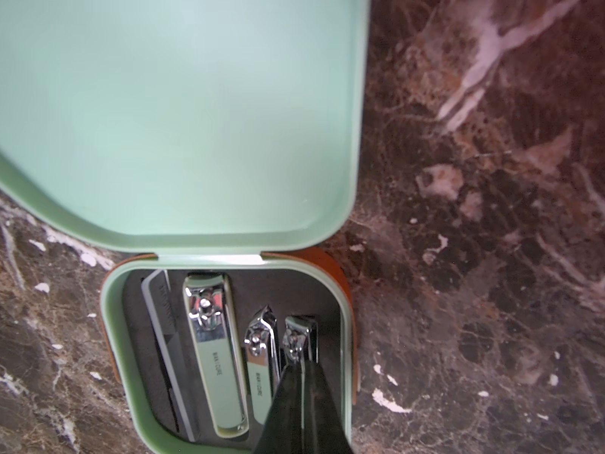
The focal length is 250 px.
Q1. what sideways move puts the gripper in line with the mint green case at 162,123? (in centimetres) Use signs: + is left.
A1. 3.7

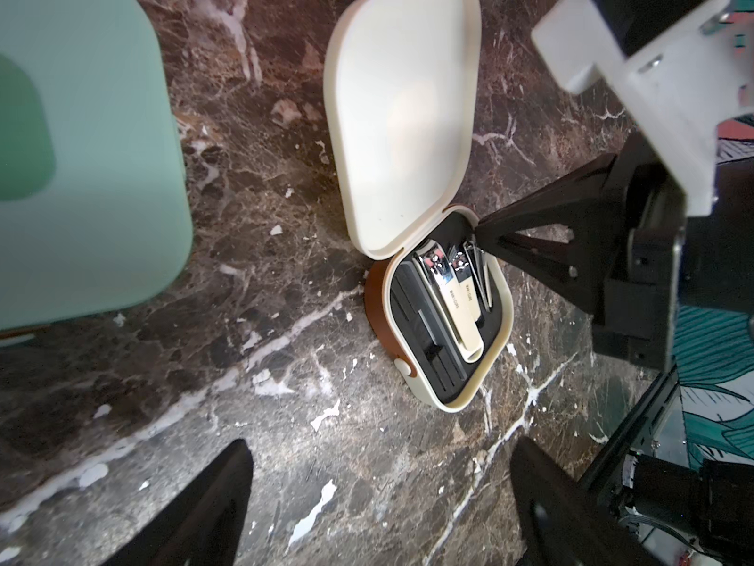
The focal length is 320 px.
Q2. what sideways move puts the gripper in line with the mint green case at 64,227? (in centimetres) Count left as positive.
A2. 9.3

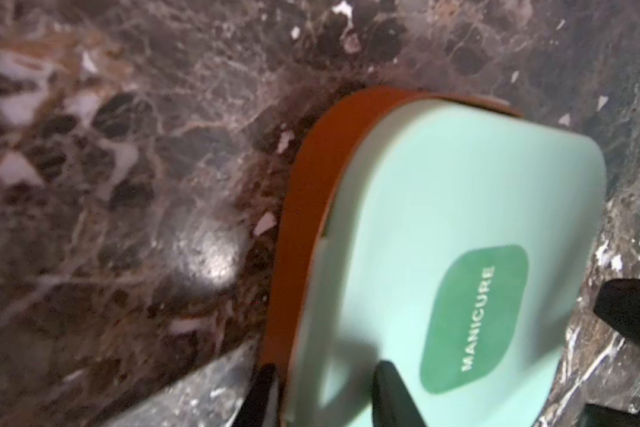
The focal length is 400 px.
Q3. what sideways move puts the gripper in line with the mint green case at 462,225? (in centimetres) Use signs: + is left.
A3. -3.4

